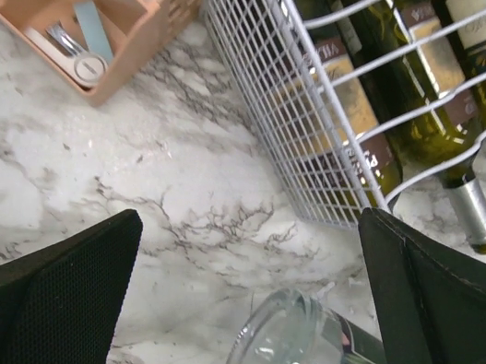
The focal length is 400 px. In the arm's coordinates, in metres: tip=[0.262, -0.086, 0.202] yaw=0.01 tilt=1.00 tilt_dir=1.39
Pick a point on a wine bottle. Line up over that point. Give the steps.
Wine bottle: pixel (318, 164)
Going straight down, the gripper lands at: (192, 212)
Error right in the image: about 0.069 m
Error up in the image: about 0.032 m
Image right, in the arm's axes = (cos(yaw), sin(yaw)) = (cos(0.01), sin(0.01)) = (1.000, 0.010)
Image up, in the arm's axes = (-sin(yaw), cos(yaw)) = (-0.010, 1.000)
Move = error right * image right + error up * image up = 0.069 * (1.000, 0.010) + 0.032 * (-0.010, 1.000) = (0.069, 0.033) m
New position = tip + move = (0.262, -0.086) + (0.069, 0.033) = (0.331, -0.053) m
Length of the move = sqrt(0.069^2 + 0.033^2) = 0.076 m
Lined up before the move (within 0.02 m)? 0.076 >= 0.02, so no
